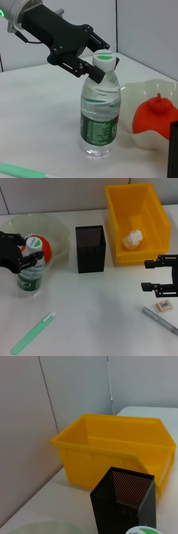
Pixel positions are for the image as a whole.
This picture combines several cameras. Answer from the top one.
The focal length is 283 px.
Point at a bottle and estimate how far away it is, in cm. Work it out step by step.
Location: (101, 114)
Edges: (99, 155), (101, 49)
Size in pixels = √((101 - 99)² + (155 - 49)²) = 106 px
True size ≈ 16.8 cm
Distance from the camera = focal length · true size / size in pixels = 283 · 16.8 / 106 = 44.9 cm
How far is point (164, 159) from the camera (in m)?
0.449
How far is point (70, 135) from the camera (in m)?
0.527
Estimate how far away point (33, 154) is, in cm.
48.1
